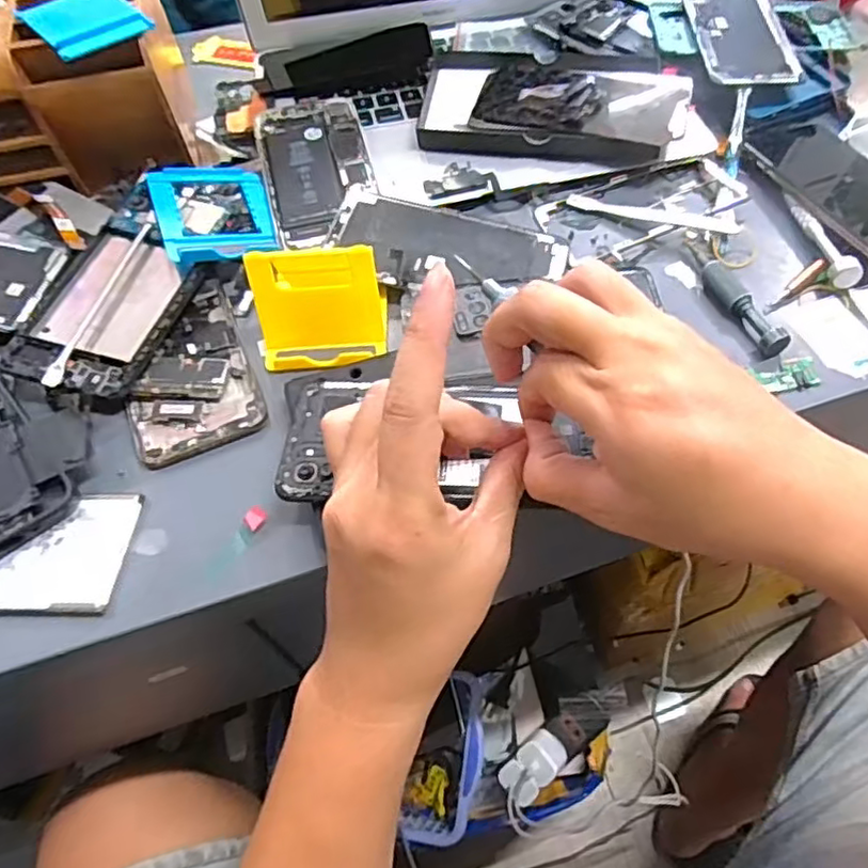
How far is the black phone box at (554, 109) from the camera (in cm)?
51.0
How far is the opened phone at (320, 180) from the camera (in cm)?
47.4
